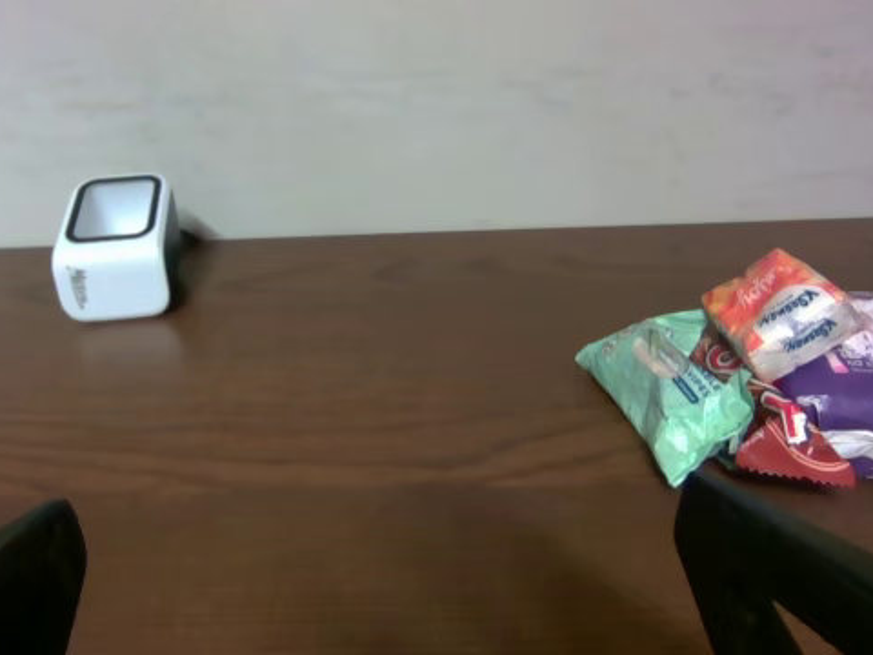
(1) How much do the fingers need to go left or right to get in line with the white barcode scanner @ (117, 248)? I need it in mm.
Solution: Maybe 197 mm to the left.
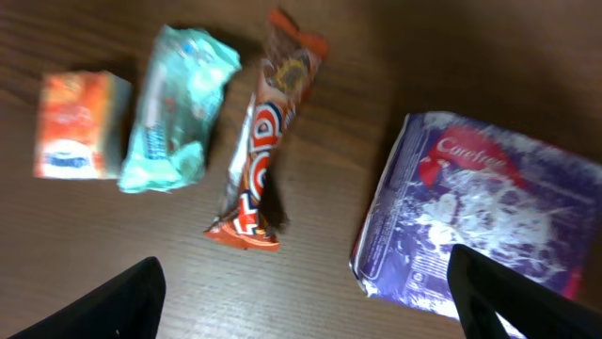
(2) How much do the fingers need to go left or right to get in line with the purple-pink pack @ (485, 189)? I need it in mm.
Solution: Maybe 108 mm to the right.
